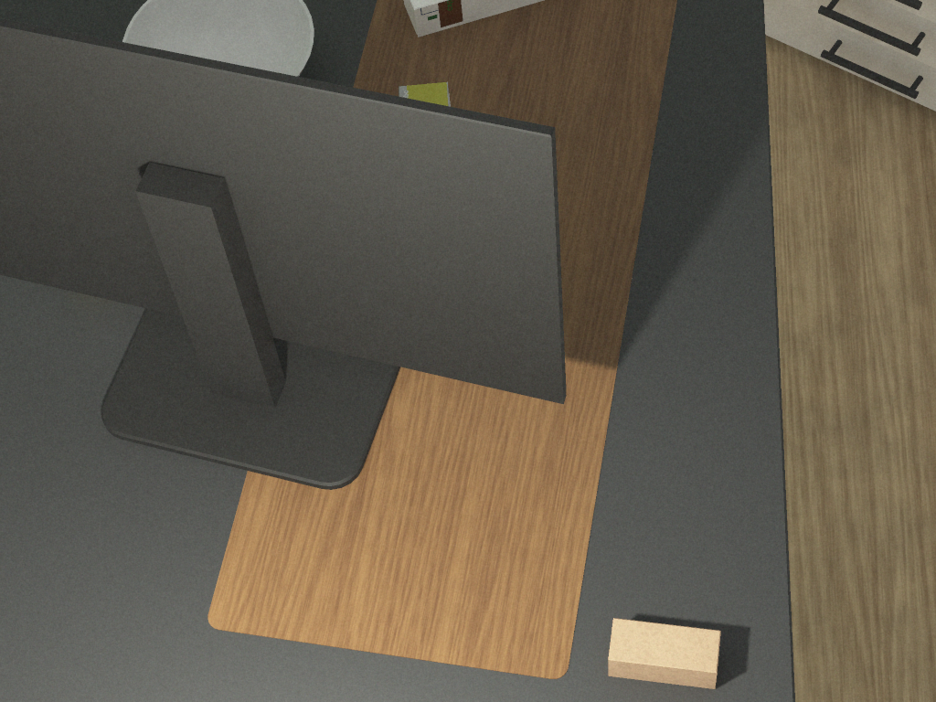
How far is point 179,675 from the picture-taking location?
1333 millimetres

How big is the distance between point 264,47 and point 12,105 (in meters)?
0.451

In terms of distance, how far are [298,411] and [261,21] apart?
41.4 centimetres

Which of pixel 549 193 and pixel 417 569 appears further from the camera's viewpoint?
pixel 417 569

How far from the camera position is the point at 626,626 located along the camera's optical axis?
129.4 centimetres

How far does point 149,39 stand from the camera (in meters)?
1.631

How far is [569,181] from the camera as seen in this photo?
5.063 ft

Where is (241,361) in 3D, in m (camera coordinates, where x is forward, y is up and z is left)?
(1.382, -0.008, 0.173)

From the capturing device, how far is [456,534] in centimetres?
137.7

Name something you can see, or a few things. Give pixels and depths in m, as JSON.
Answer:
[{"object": "monitor", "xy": [276, 244], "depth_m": 1.272}]

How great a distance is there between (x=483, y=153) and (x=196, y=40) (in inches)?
24.54

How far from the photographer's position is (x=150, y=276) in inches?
53.85

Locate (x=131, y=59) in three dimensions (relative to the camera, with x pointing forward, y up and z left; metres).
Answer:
(1.135, 0.182, 0.211)

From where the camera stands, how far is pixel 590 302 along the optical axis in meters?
1.478

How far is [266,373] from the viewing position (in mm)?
1393

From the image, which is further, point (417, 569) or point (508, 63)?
point (508, 63)

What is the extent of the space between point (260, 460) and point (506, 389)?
0.682 ft

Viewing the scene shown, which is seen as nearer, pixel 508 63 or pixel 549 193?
pixel 549 193
